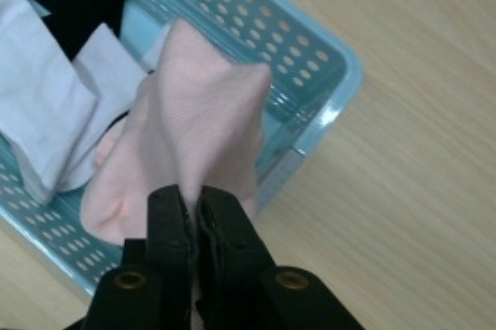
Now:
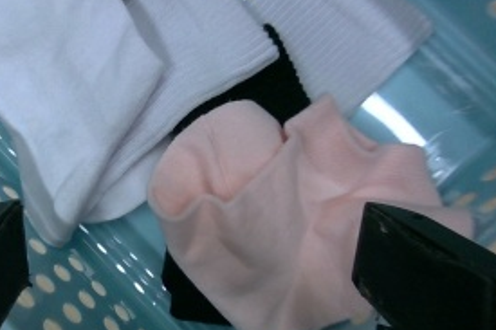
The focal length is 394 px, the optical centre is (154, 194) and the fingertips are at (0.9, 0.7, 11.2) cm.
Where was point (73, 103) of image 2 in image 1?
[47, 122]
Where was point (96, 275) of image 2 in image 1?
[68, 221]
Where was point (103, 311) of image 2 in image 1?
[74, 237]
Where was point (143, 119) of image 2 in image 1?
[88, 127]
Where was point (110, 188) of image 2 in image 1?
[73, 170]
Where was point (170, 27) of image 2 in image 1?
[99, 75]
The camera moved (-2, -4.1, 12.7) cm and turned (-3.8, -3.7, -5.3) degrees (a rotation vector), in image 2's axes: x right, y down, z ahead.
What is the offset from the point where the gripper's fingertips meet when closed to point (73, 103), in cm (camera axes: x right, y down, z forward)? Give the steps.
Match in image 1: (47, 122)
Lens distortion: small
Without the rotation = (47, 122) rotated by (3.8, 3.7, 5.3) degrees = (81, 87)
Shift in y = 87 - 103 = -16 px
Pixels from centre = 87 - 194 = -107 px
Depth = (focal length * move down - pixels from centre * move ahead) / shift = (394 * (-4.1) - (-107) * 12.7) / (-16) = (-1615.4 - (-1358.9)) / (-16) = -256.5 / (-16) = 16.0 cm
Right of the camera = (x - centre x) * depth / focal length = (73 - 154) * 16.0 / 394 = -3.3 cm
Down from the camera = (y - centre y) * depth / focal length = (103 - 194) * 16.0 / 394 = -3.7 cm
From the fingertips = (right, down, depth) - fingertips = (-3.3, -3.7, 16.0) - (0.9, 0.7, 11.2) = (-4.2, -4.4, 4.8) cm
Between the fingers? no
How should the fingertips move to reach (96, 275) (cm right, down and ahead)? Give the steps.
Match in image 1: (68, 221)
Lens distortion: small
Without the rotation = (68, 221) rotated by (3.8, 3.7, 5.3) degrees = (94, 188)
Shift in y = 188 - 275 = -87 px
Pixels from centre = 188 - 194 = -6 px
Depth = (focal length * move down - pixels from centre * move ahead) / shift = (394 * (-4.1) - (-6) * 12.7) / (-87) = (-1615.4 - (-76.2)) / (-87) = -1539.2 / (-87) = 17.7 cm
Right of the camera = (x - centre x) * depth / focal length = (96 - 154) * 17.7 / 394 = -2.6 cm
Down from the camera = (y - centre y) * depth / focal length = (275 - 194) * 17.7 / 394 = 3.6 cm
From the fingertips = (right, down, depth) - fingertips = (-2.6, 3.6, 17.7) - (0.9, 0.7, 11.2) = (-3.5, 2.9, 6.5) cm
Between the fingers? no
